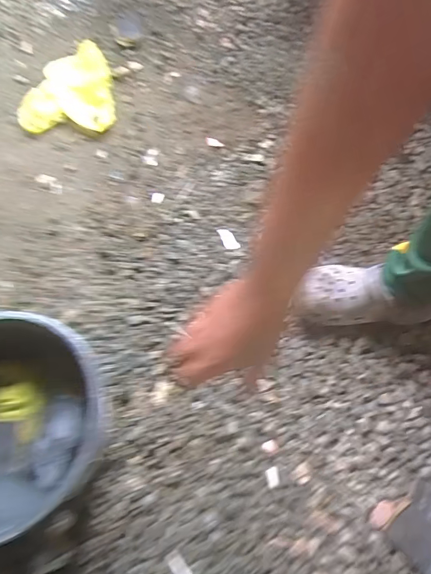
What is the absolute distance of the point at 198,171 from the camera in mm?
912

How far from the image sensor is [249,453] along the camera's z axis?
0.687 metres

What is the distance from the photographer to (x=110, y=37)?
1062mm

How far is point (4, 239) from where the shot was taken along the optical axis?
2.722ft

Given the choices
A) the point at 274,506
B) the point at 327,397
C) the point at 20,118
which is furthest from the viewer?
the point at 20,118

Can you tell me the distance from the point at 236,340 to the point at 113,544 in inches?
18.44

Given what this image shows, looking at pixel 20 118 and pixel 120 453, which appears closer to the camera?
pixel 120 453

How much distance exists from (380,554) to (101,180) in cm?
86.8

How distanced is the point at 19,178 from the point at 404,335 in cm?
86.8

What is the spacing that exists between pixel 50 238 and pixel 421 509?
0.831 metres

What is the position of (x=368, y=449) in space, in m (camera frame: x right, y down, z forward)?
(0.264, 0.280, 0.699)

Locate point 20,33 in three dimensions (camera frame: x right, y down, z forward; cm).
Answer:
(-50.8, -66.1, 105.7)

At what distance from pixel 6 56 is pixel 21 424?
3.055 feet

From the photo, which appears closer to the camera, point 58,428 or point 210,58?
point 58,428

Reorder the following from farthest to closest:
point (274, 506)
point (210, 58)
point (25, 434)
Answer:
point (210, 58), point (274, 506), point (25, 434)

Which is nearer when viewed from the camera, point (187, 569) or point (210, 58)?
point (187, 569)

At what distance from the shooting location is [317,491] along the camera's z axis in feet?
2.172

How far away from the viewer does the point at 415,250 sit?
654mm

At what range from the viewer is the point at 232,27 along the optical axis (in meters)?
1.080

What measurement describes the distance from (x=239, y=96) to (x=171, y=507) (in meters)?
0.902

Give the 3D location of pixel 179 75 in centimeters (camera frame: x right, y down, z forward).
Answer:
(-8.9, -53.1, 101.7)

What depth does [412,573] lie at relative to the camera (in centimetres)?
61.9

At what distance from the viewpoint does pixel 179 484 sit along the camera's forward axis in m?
0.666
